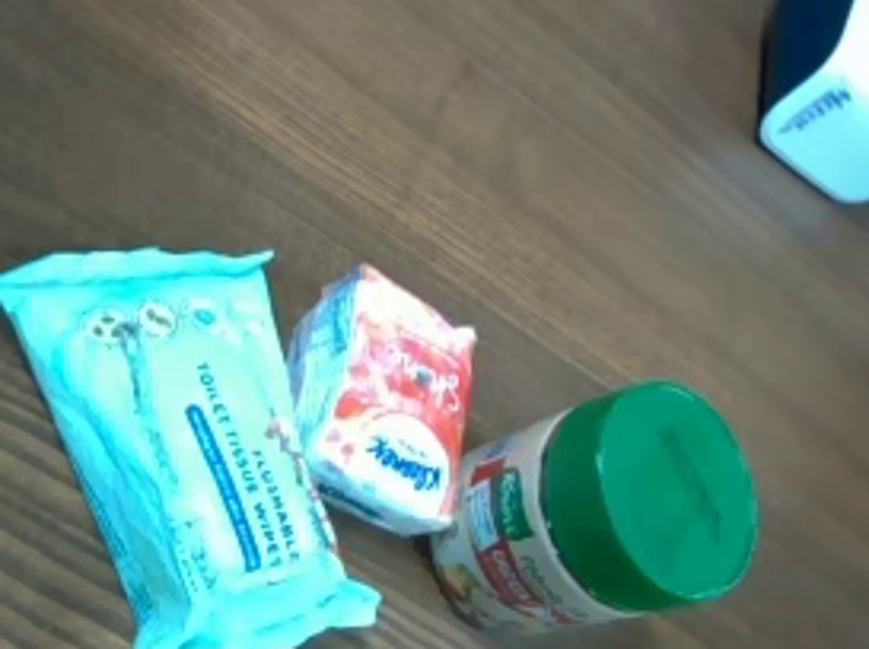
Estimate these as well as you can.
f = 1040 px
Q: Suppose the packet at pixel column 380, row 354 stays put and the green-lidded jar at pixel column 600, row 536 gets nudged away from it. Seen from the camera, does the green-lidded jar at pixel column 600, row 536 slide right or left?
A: right
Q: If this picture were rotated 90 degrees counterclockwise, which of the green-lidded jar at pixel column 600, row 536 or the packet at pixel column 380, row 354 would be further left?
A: the packet
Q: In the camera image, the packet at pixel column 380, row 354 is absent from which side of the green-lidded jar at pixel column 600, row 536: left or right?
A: right
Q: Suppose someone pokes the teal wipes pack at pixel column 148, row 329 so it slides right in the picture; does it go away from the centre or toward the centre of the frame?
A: toward the centre
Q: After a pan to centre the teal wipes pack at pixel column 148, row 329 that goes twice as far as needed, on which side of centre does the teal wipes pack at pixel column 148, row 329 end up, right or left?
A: right
